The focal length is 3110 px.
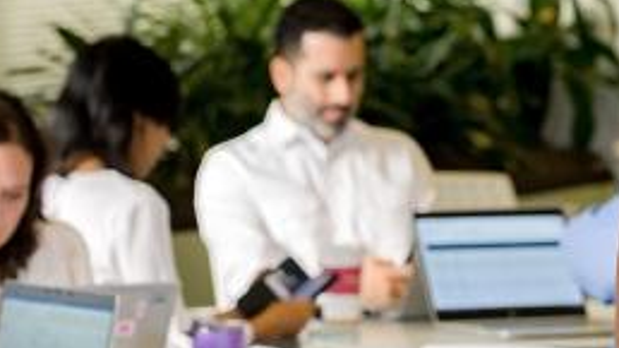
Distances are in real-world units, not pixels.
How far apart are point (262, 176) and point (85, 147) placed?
1058 mm

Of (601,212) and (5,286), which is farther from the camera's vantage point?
(601,212)

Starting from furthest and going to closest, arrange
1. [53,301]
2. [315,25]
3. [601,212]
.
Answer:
[315,25] > [601,212] > [53,301]

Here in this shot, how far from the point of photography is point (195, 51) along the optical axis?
9738mm

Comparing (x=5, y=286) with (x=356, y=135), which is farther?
(x=356, y=135)

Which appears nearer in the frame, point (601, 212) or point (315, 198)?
point (601, 212)

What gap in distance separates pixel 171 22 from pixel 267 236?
70.0 inches

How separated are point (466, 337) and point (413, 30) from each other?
341cm

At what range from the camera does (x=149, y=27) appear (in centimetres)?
978

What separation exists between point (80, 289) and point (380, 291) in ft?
6.62

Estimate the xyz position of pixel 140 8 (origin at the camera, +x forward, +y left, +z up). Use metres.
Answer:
(9.83, 0.53, 0.52)

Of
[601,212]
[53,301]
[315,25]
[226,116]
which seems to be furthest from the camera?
[226,116]

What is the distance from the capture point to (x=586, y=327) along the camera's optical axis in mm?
7047

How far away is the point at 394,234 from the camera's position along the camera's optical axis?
829cm

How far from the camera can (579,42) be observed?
10643mm

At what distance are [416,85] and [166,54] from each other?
3.05ft

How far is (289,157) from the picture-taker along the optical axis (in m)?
8.14

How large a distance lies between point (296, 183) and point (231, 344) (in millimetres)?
2537

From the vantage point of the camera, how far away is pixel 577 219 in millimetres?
6497

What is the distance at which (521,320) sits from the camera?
7.19 meters

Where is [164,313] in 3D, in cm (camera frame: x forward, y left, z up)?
(571, 26, -25)

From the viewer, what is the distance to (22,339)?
17.5ft

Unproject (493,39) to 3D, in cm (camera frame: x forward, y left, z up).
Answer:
(1042, -61, 45)
